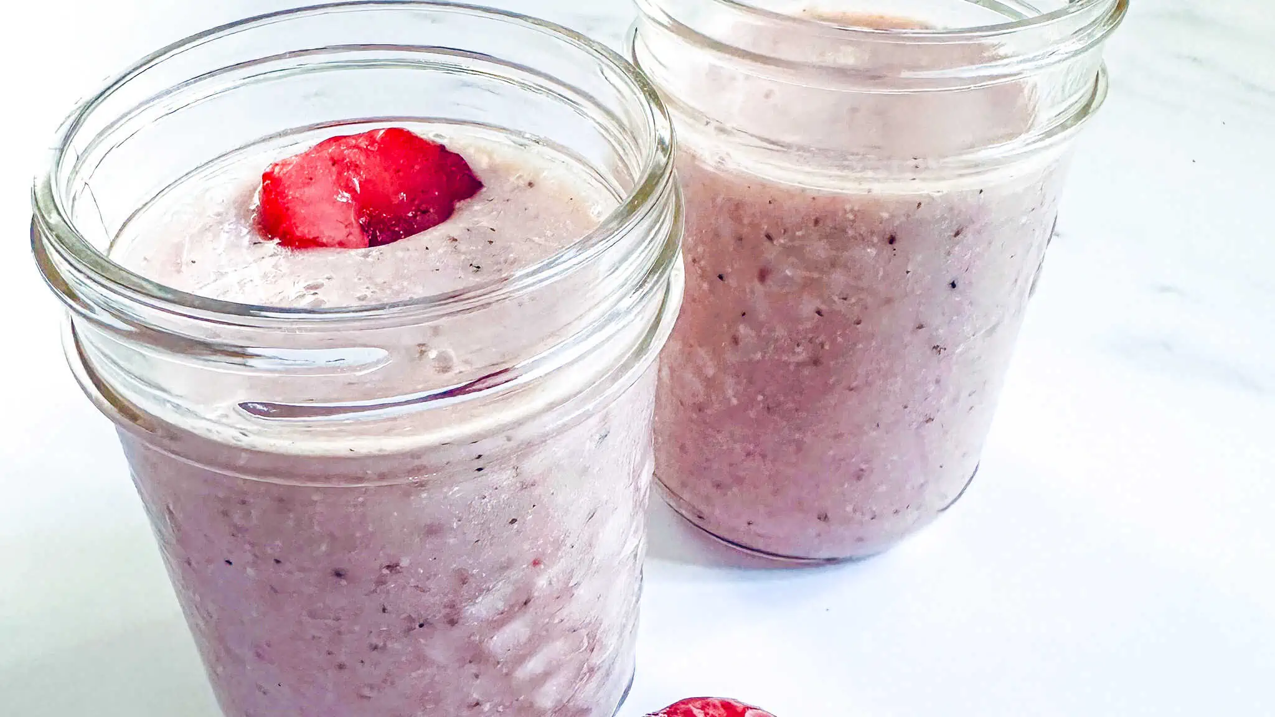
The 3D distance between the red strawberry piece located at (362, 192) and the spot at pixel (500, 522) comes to 4 cm.
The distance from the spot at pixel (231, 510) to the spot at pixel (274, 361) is 2 cm.
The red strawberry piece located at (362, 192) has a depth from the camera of 20 cm.
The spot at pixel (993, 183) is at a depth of 22 cm.
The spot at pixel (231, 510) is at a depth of 19 cm.
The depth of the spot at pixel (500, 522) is 19 cm.
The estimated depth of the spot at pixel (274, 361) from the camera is 17 cm.
